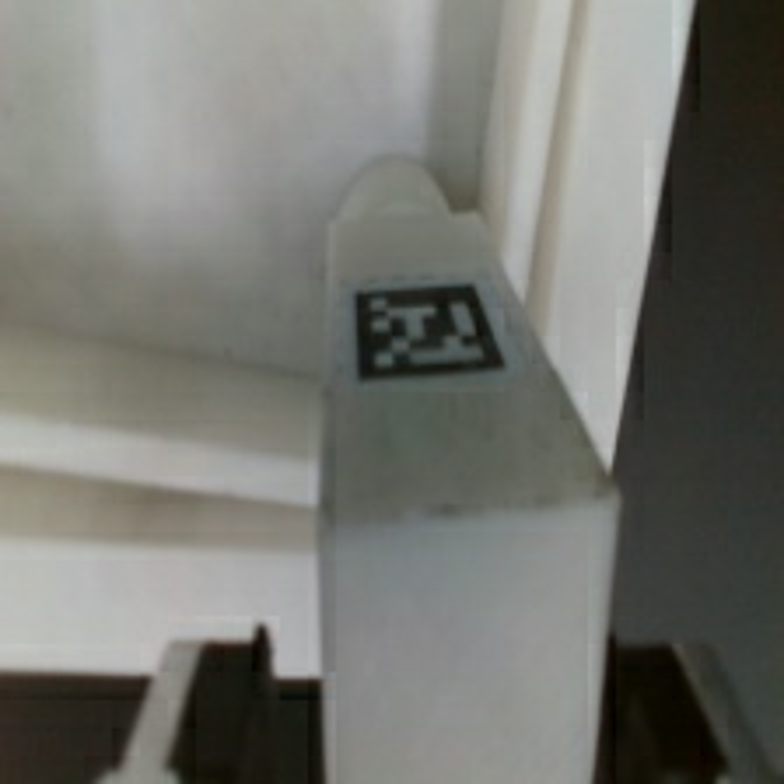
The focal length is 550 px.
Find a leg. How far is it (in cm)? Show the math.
Location: (456, 491)
Edge pixels: (323, 472), (603, 472)
Apparent span = 603 - 323 = 280 px
Physical span ≈ 2.9 cm
Depth = focal length · physical span / apparent span = 550 · 2.9 / 280 = 5.7 cm
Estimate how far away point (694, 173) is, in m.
0.146
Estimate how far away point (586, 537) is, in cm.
5.5
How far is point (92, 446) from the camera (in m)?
0.115
